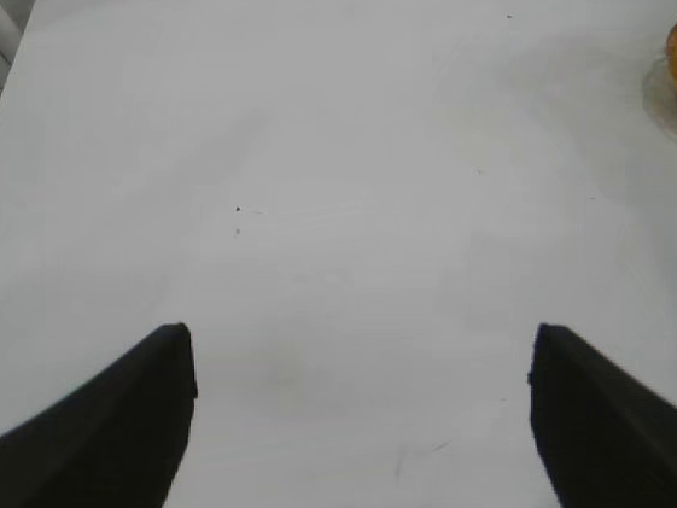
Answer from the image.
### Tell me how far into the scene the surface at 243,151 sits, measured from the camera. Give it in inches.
Approximately 18.4 in

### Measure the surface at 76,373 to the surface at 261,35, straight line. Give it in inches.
Approximately 12.4 in

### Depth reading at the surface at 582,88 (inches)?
Approximately 18.4 in

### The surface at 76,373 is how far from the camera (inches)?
Approximately 15.1 in

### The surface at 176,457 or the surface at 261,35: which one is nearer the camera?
The surface at 176,457

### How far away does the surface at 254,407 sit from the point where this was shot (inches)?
Approximately 14.2 in

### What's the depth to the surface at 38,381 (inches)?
Approximately 15.1 in

